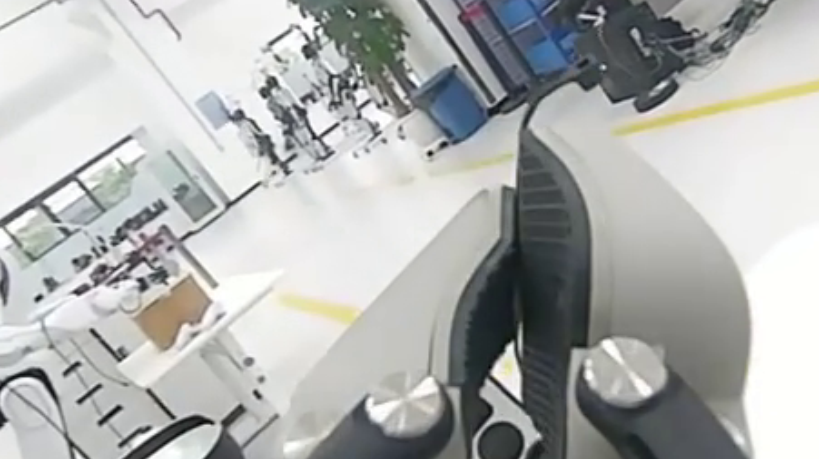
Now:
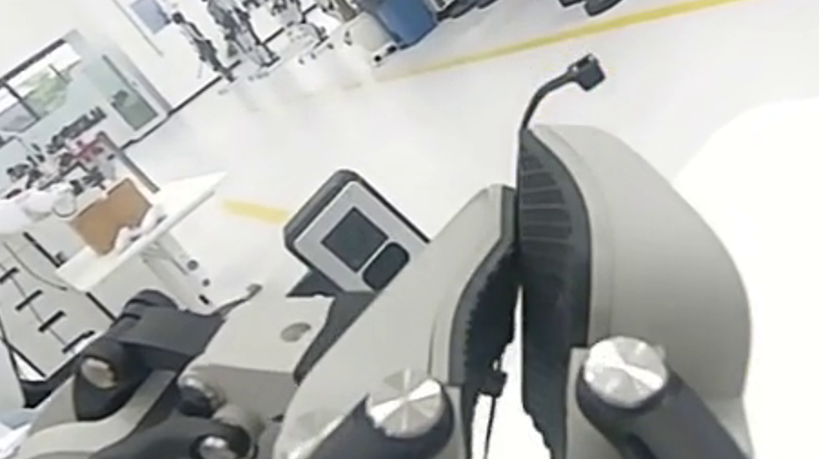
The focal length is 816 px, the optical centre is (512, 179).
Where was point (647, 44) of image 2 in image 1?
[696, 141]
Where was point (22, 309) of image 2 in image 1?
[83, 402]
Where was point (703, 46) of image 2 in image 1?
[752, 142]
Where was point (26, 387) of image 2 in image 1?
out of view
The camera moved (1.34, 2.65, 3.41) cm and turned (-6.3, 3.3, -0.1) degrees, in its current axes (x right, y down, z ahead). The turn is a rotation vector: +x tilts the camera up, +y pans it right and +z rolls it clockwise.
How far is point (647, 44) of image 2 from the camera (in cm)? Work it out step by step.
Match in image 1: (696, 141)
Lens distortion: small
Corrected for the turn = (696, 141) rotated by (6.3, -3.3, 0.1) degrees = (649, 51)
Disparity in y = 51 - 44 = 7 px, too small to triangulate
Depth by eye ≈ 326.2 cm
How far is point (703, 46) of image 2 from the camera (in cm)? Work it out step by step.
Match in image 1: (752, 142)
Lens distortion: small
Corrected for the turn = (752, 142) rotated by (6.3, -3.3, 0.1) degrees = (704, 53)
Disparity in y = 53 - 46 = 7 px, too small to triangulate
Depth by eye ≈ 287.9 cm
